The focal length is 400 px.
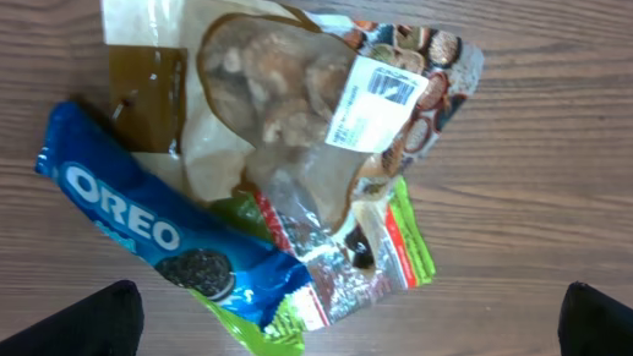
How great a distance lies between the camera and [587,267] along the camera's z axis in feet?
1.152

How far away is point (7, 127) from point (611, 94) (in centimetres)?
44.2

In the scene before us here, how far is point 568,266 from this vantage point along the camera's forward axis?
1.144ft

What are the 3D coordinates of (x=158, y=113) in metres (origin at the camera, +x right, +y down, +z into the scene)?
(-0.103, -0.043, 0.268)

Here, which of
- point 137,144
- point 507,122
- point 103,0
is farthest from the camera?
point 507,122

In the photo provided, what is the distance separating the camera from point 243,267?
0.238 m

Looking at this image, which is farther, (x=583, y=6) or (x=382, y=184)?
(x=583, y=6)

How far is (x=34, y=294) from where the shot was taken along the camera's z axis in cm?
31.6

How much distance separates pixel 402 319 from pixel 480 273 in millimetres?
81

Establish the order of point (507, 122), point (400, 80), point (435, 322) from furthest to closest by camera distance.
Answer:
point (435, 322) > point (507, 122) > point (400, 80)

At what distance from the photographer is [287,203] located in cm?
23.0

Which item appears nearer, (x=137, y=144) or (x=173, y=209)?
(x=173, y=209)

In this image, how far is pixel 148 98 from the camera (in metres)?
0.266

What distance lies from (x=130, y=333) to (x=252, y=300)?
15.4 centimetres

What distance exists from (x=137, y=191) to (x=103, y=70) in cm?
9.0

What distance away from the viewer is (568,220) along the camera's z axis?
333 mm

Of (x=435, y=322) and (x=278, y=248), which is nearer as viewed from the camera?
(x=278, y=248)

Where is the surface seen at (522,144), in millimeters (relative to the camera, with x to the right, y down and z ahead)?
(165, -27, 306)

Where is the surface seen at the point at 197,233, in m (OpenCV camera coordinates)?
(-0.068, 0.032, 0.236)

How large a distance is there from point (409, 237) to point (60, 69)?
26.4 centimetres

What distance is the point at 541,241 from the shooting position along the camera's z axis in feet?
1.108

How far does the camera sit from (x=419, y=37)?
191 millimetres

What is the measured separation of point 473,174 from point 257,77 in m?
0.187
